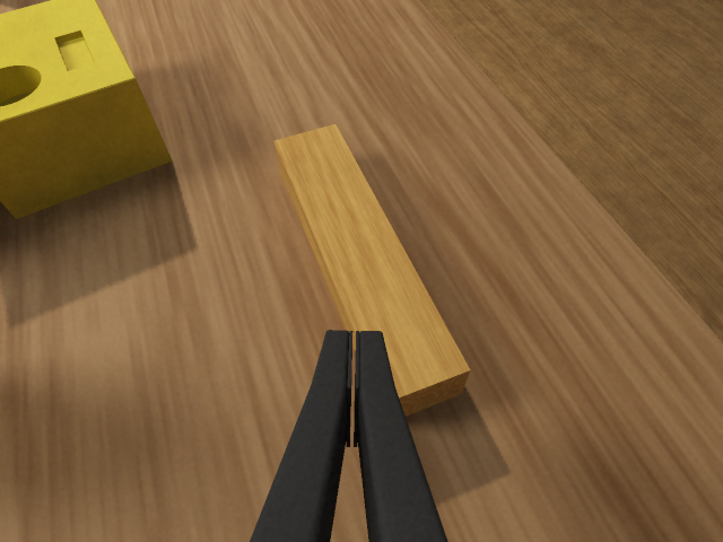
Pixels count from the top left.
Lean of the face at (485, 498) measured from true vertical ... 90°
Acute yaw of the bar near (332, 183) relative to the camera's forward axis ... 19°
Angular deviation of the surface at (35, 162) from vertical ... 0°
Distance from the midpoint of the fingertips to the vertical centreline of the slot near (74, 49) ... 8.9in
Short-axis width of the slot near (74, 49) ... 0.5in
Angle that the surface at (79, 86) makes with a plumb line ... 90°
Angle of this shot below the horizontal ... 55°
